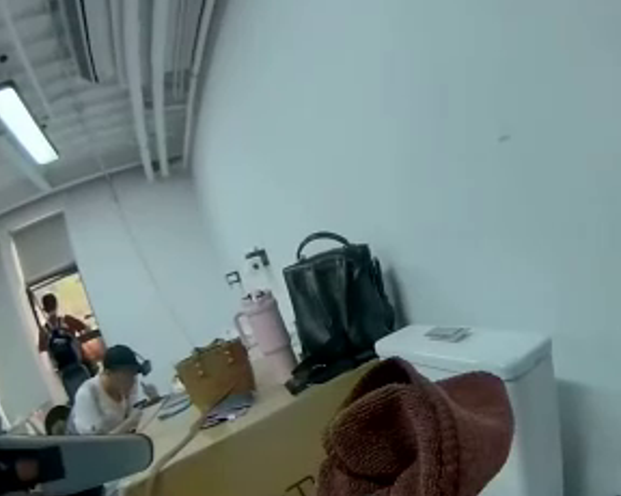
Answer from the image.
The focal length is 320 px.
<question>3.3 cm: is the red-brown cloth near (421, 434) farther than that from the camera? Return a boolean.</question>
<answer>true</answer>
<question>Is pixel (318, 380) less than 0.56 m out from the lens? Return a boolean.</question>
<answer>false</answer>
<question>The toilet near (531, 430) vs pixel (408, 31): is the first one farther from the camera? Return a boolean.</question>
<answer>false</answer>
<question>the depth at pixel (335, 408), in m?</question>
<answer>about 0.712 m</answer>
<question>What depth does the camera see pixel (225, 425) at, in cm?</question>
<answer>about 68.2 cm</answer>
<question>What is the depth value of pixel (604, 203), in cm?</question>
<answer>about 36.4 cm</answer>
